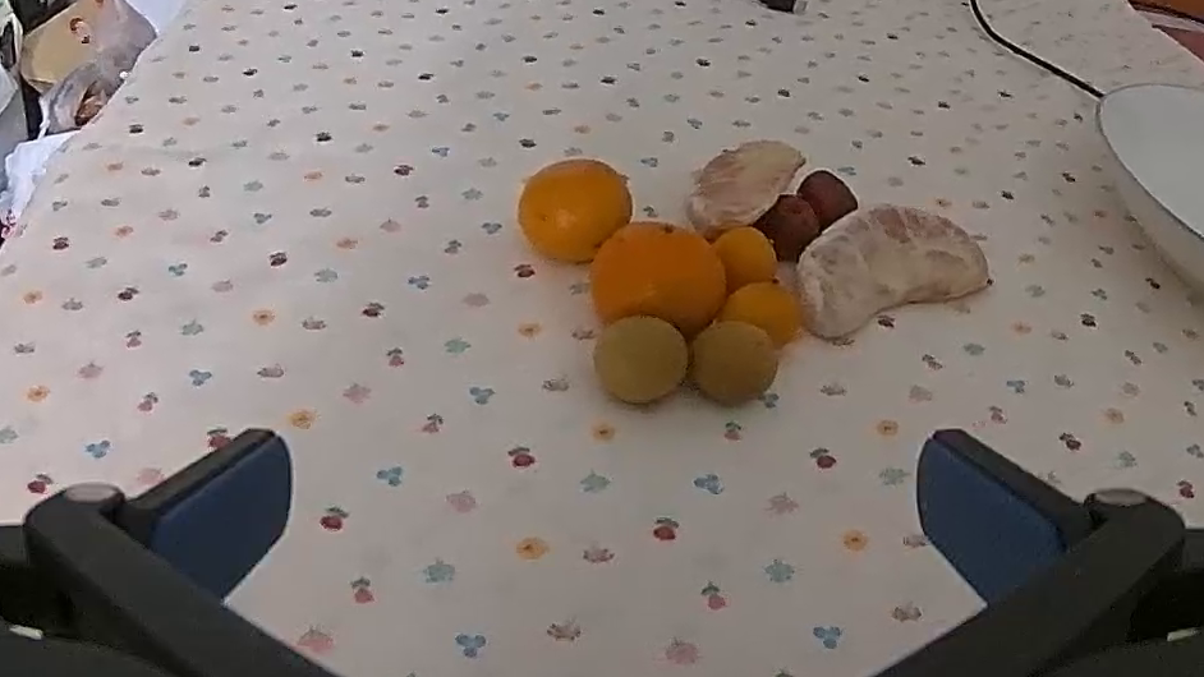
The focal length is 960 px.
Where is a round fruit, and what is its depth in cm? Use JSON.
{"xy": [571, 203], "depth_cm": 32.6}
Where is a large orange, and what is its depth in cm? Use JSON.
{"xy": [665, 272], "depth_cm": 29.4}
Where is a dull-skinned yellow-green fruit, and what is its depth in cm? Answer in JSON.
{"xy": [735, 359], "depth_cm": 28.3}
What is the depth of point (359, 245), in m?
0.336
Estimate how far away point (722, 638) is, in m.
0.219
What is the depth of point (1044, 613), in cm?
7.0
